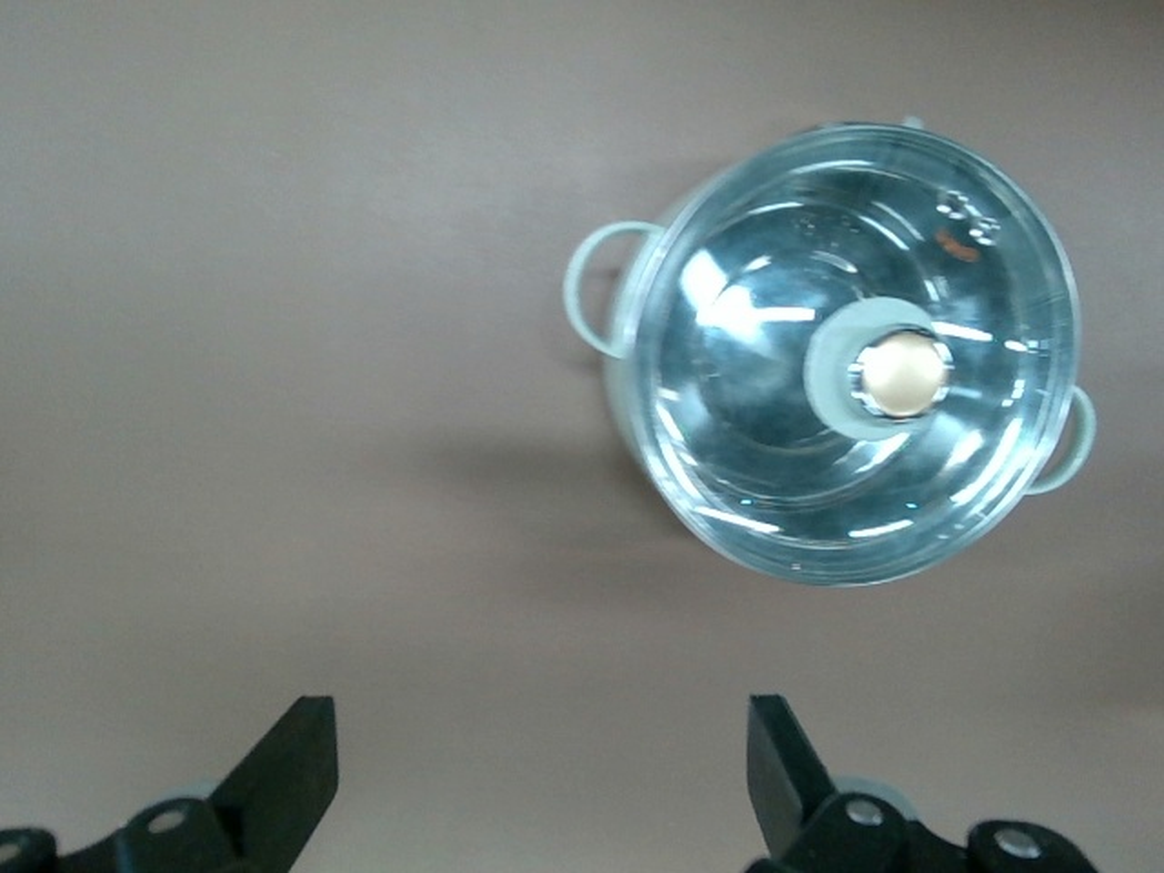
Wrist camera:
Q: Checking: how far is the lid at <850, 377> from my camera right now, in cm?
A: I'd say 31.6 cm.
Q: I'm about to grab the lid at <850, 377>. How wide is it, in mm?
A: 243 mm, roughly.
